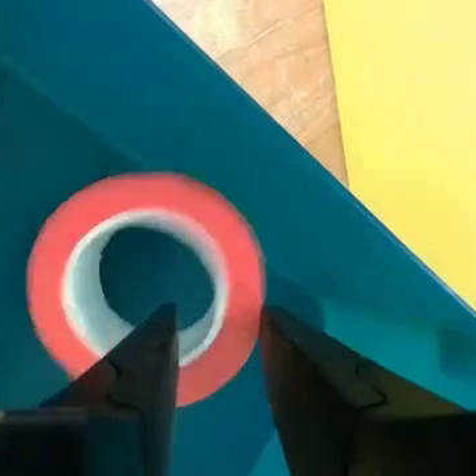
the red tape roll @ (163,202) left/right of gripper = left
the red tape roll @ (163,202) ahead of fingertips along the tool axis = 0.005 m
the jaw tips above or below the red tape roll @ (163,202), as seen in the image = below
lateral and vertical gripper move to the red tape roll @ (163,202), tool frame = left 0.013 m / up 0.029 m
